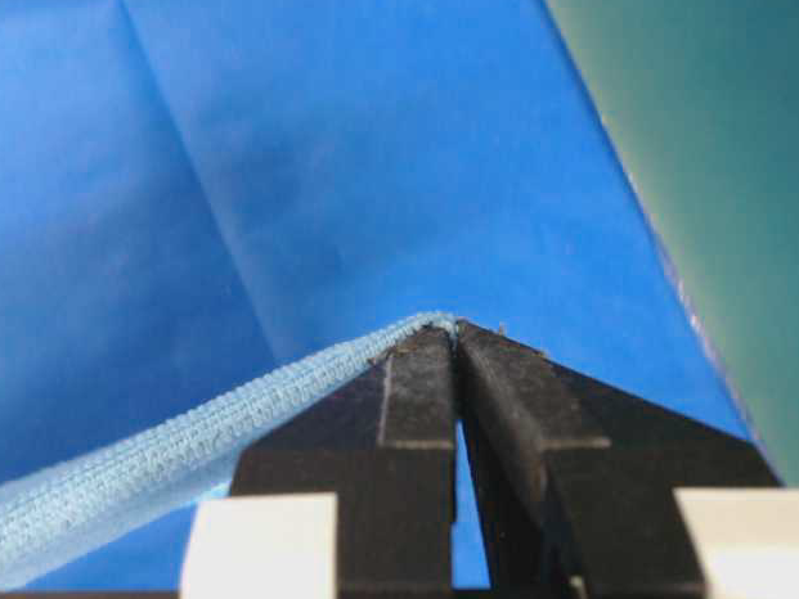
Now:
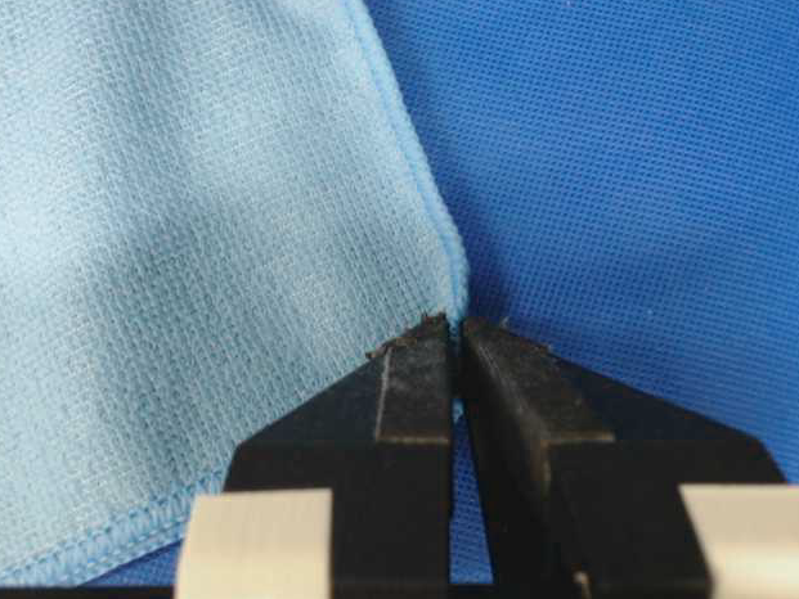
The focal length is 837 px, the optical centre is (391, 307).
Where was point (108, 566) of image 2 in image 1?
out of view
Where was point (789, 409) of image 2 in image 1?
out of view
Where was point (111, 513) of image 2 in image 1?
out of view
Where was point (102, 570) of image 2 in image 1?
out of view
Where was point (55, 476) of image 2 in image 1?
out of view
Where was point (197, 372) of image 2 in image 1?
out of view
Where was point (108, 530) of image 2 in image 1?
out of view
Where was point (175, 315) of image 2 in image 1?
out of view
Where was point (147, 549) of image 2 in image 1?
out of view
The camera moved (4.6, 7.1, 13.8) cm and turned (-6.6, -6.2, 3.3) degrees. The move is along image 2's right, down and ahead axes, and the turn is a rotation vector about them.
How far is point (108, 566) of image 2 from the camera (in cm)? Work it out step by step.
Same point in image 1: out of view, so can't triangulate
Depth ~ 16.2 cm
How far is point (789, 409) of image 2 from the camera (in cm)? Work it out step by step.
Same point in image 1: out of view, so can't triangulate
Depth ~ 16.6 cm
